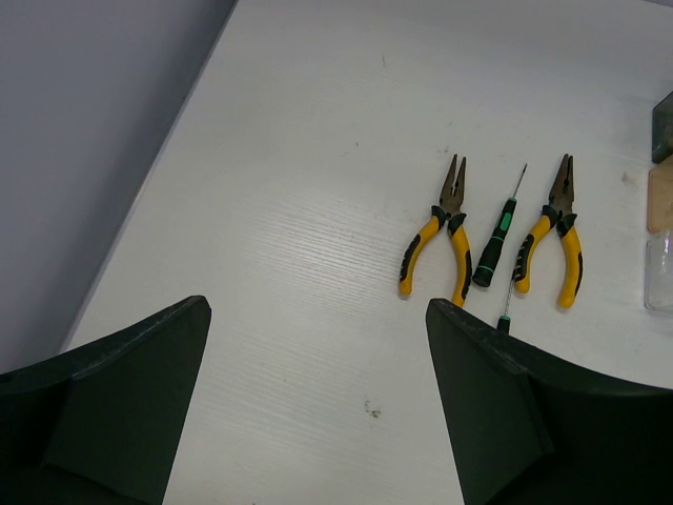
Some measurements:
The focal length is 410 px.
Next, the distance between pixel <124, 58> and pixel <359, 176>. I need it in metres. 0.257 metres
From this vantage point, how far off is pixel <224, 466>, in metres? 0.347 metres
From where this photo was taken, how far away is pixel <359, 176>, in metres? 0.427 metres
